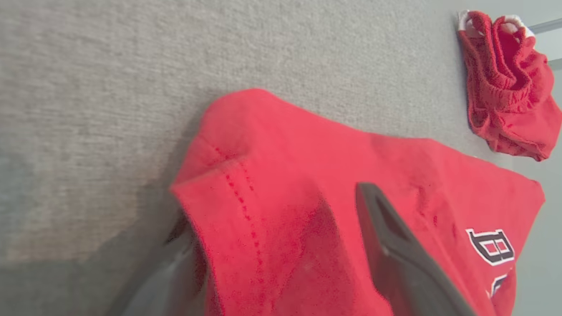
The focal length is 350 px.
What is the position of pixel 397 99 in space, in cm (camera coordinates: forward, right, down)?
(22.4, 7.5, -3.7)

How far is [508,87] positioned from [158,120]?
31.6 cm

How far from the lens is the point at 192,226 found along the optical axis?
0.090 m

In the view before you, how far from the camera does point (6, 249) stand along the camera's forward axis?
83 millimetres

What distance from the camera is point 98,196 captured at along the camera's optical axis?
0.319 ft

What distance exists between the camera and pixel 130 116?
104 mm

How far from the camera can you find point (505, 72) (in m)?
0.316

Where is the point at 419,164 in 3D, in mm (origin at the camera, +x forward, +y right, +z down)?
(198, 79, 4)

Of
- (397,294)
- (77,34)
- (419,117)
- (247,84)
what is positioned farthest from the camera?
(419,117)

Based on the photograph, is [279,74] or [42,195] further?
[279,74]

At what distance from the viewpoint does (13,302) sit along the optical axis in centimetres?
8.3

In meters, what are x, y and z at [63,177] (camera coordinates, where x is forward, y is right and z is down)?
(0.092, -0.056, 0.005)

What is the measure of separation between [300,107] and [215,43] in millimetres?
47

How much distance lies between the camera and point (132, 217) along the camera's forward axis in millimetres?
103

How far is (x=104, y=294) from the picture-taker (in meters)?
0.098

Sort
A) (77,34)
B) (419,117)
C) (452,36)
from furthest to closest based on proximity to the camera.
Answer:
(452,36) > (419,117) > (77,34)

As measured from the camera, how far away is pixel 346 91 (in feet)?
0.602

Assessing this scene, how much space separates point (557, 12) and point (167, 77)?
47.02 inches

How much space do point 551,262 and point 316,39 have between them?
111.8 cm

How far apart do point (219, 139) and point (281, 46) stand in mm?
60

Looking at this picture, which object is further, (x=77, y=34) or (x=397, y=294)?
(x=77, y=34)

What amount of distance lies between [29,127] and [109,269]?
0.042 m
